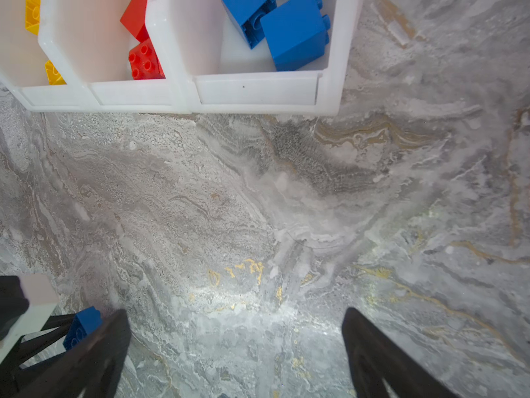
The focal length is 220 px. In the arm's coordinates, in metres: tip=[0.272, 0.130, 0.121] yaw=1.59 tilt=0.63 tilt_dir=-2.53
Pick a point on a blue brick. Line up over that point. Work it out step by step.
Blue brick: at (295, 25)
Spot straight below the gripper: (278, 261)
Error right in the picture ~ 0.020 m
Error up in the picture ~ 0.165 m
Picture right, in the arm's axes = (cos(yaw), sin(yaw)) = (cos(1.59), sin(1.59)) = (-0.019, 1.000)
Picture up, in the arm's axes = (-sin(yaw), cos(yaw)) = (-1.000, -0.019)
Move = error right * picture right + error up * picture up = 0.020 * (-0.019, 1.000) + 0.165 * (-1.000, -0.019) = (-0.165, 0.017) m
Target = tip + move = (0.272, 0.130) + (-0.165, 0.017) = (0.107, 0.147) m
Length of the move = sqrt((-0.165)**2 + 0.017**2) = 0.166 m
Lined up before moving (within 0.02 m)? 0.166 >= 0.02, so no
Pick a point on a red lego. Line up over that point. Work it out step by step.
Red lego: at (133, 17)
Spot straight below the gripper: (278, 261)
Error right in the picture ~ -0.144 m
Error up in the picture ~ 0.229 m
Picture right, in the arm's axes = (cos(yaw), sin(yaw)) = (cos(1.59), sin(1.59)) = (-0.019, 1.000)
Picture up, in the arm's axes = (-sin(yaw), cos(yaw)) = (-1.000, -0.019)
Move = error right * picture right + error up * picture up = -0.144 * (-0.019, 1.000) + 0.229 * (-1.000, -0.019) = (-0.226, -0.148) m
Target = tip + move = (0.272, 0.130) + (-0.226, -0.148) = (0.046, -0.018) m
Length of the move = sqrt((-0.226)**2 + (-0.148)**2) = 0.270 m
Lined up before moving (within 0.02 m)? 0.270 >= 0.02, so no
